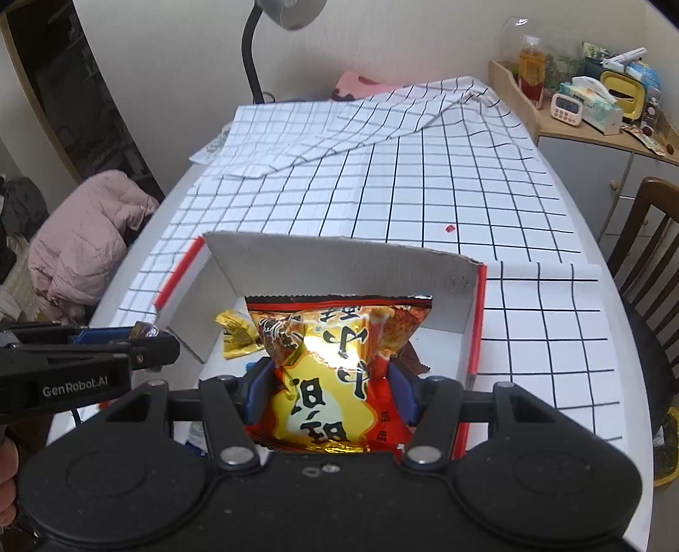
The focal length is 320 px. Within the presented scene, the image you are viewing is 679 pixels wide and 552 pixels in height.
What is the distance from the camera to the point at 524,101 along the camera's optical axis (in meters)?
0.530

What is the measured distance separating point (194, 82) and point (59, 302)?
2.887 feet

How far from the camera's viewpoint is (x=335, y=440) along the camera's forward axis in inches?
4.30

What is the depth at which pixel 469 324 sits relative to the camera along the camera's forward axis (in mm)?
247

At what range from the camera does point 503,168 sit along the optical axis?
19.07 inches

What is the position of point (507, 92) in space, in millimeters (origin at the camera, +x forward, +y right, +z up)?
(604, 411, 452)

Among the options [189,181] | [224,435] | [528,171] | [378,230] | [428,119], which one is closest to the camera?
[224,435]

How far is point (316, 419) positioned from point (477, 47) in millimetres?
971

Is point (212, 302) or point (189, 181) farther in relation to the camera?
point (189, 181)

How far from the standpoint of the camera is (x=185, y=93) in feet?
2.792

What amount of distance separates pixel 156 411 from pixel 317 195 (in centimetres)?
47.4

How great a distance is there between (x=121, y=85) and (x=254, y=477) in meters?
1.309

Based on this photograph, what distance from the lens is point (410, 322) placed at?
0.145 meters

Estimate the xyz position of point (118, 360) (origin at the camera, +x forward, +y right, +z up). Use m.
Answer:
(0.112, -0.098, -0.037)

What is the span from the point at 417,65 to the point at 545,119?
0.395 m

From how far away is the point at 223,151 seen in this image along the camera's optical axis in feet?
2.287

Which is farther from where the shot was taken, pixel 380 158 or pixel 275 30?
pixel 275 30

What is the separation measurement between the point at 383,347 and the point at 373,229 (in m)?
0.314

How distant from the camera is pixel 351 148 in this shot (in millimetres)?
593

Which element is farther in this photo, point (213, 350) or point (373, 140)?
point (373, 140)

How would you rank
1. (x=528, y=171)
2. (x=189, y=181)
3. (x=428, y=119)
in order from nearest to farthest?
(x=528, y=171) < (x=428, y=119) < (x=189, y=181)

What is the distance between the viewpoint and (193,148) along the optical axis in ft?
3.350

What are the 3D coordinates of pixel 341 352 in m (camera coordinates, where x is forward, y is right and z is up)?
(0.121, 0.001, -0.029)
